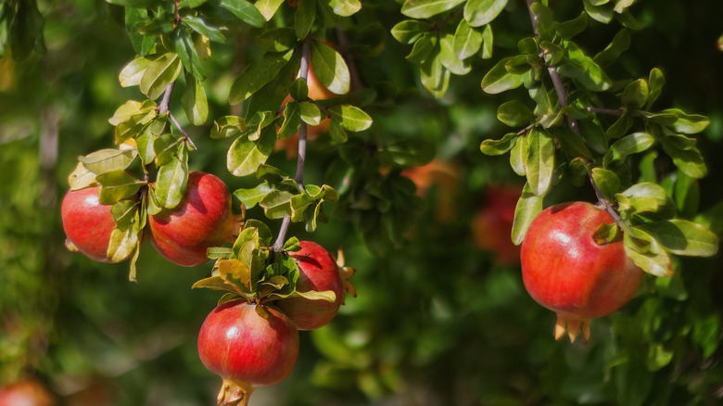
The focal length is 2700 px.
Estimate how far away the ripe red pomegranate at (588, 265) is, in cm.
187.6
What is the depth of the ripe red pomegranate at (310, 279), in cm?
189.8
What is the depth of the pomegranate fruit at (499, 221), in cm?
259.3
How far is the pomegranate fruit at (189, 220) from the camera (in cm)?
191.1
